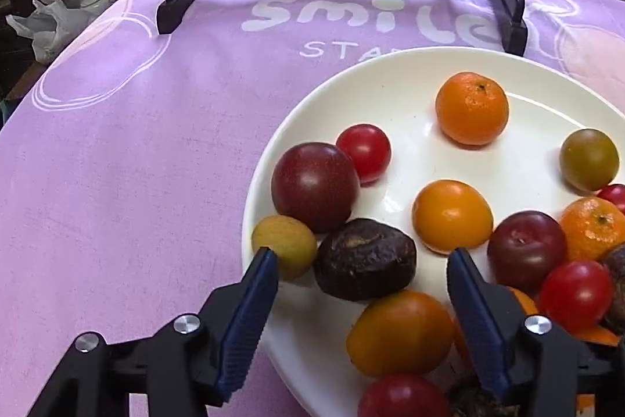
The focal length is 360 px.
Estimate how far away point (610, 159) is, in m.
0.173
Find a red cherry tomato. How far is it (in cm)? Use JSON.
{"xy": [364, 152], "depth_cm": 17.9}
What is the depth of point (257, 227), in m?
0.138
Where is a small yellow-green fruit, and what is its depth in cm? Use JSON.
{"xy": [283, 243], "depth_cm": 13.3}
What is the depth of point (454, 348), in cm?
13.0
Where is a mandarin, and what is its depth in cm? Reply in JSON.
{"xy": [471, 108], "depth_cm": 19.4}
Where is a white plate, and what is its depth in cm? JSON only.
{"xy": [512, 145], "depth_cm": 21.6}
